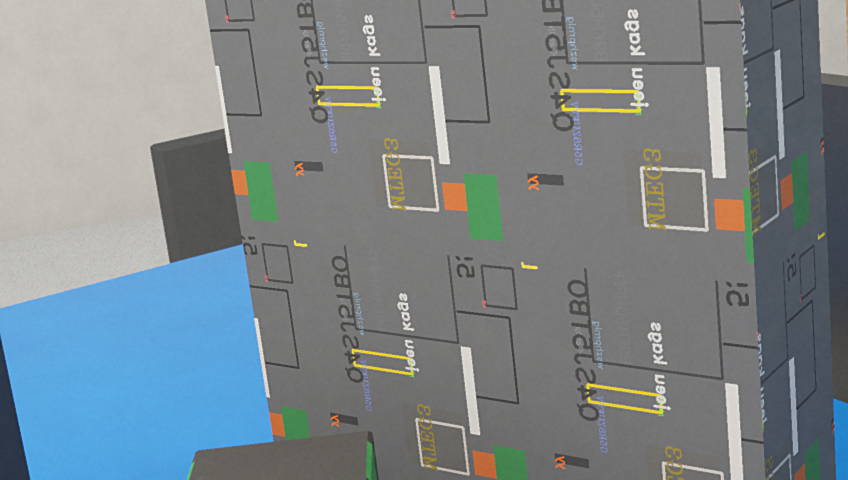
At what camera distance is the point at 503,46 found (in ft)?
1.378

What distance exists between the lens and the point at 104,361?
0.858m

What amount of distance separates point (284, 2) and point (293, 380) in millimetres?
134

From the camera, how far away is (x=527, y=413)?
455 mm

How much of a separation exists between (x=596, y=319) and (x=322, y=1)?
0.131 meters

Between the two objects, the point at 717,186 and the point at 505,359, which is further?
the point at 505,359

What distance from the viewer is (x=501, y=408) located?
46.0 cm

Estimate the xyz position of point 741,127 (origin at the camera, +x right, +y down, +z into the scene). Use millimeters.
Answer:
(84, -30, 384)

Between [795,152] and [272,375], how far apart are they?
0.670 feet

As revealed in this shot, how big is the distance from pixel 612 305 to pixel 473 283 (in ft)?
0.160

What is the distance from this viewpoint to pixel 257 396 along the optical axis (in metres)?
0.776

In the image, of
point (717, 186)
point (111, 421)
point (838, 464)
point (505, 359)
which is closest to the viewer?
point (717, 186)

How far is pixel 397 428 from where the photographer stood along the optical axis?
19.26 inches

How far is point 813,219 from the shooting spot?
428mm

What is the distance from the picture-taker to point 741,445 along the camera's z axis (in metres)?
0.413

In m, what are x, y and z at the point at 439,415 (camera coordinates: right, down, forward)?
(0.005, 0.058, 0.477)

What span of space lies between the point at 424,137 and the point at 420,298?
54mm

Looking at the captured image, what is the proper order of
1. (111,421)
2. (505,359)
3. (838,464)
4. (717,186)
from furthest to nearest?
(111,421)
(838,464)
(505,359)
(717,186)

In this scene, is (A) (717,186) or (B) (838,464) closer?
(A) (717,186)

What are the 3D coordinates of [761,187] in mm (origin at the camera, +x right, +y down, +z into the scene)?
(92, -14, 395)

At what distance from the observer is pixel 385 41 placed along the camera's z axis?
0.444 meters

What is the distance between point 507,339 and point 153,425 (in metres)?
0.352
